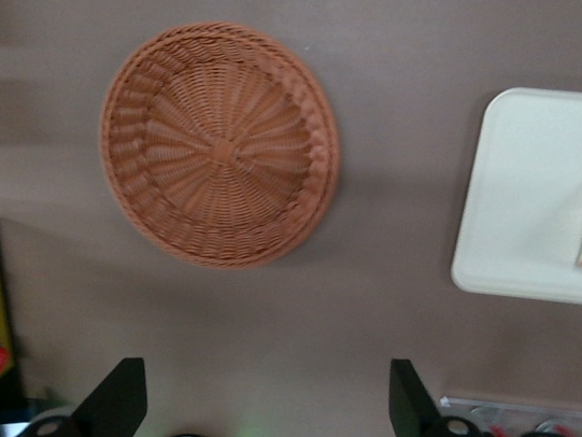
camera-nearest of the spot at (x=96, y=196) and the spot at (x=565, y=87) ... spot at (x=565, y=87)
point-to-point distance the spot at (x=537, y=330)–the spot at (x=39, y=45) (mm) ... 775
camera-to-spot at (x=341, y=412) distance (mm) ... 660
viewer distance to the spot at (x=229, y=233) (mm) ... 570
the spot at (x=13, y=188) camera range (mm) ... 610
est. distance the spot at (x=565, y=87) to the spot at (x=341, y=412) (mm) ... 555
